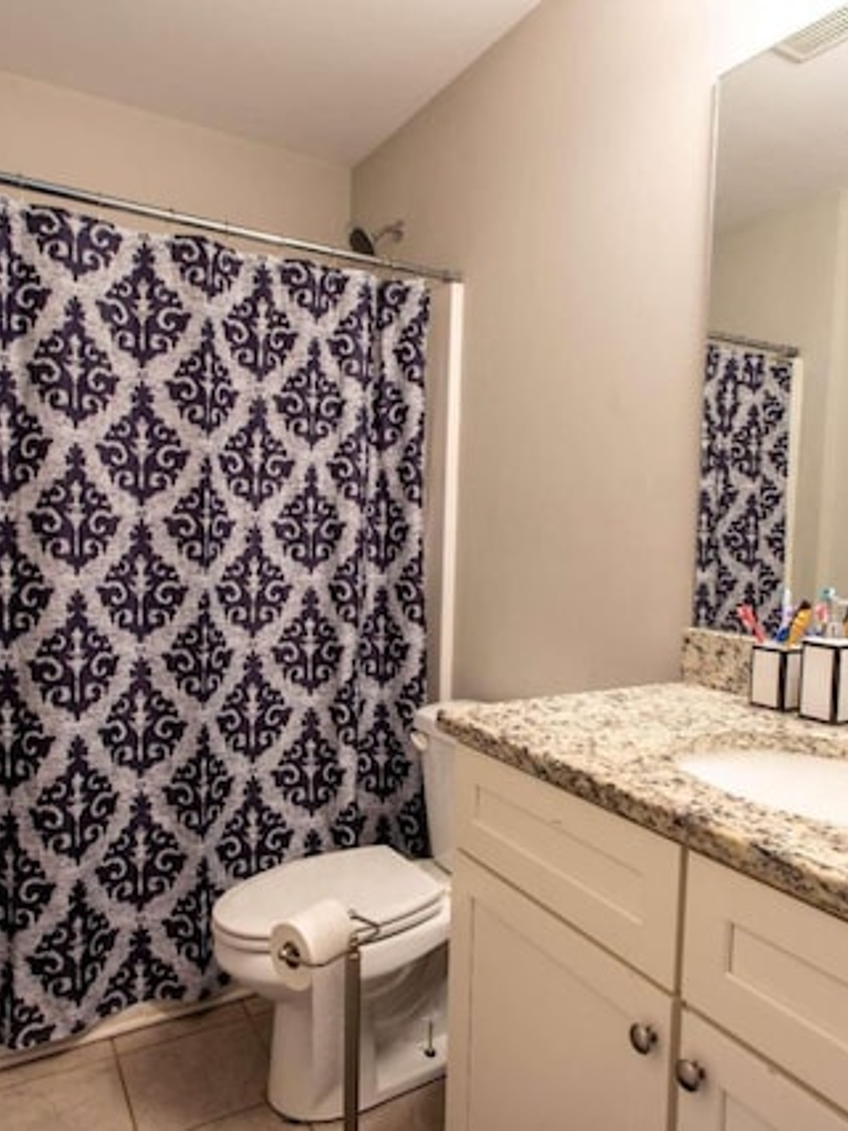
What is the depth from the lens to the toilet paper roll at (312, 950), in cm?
116.3
